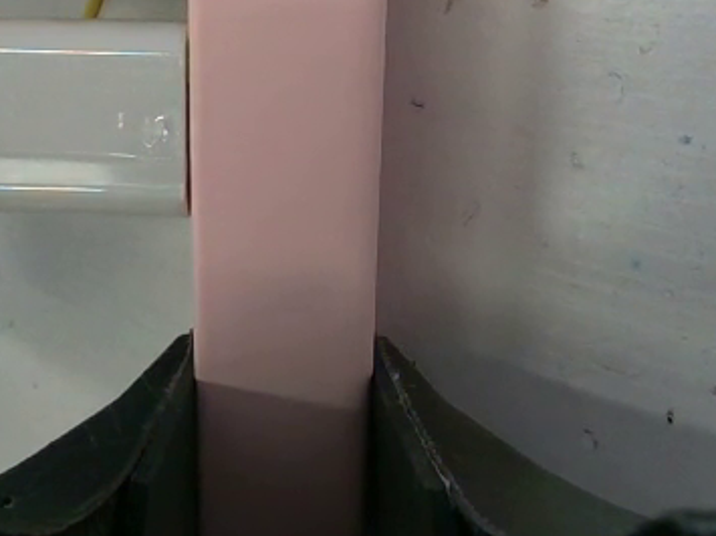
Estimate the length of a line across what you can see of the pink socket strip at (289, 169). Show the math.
Actual size ≈ 2.6 cm
Endpoints: (190, 169), (378, 169)
Size in the image = 378 − 190 = 188 px
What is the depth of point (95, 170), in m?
0.112
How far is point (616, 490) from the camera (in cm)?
12.6
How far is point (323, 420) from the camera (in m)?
0.119
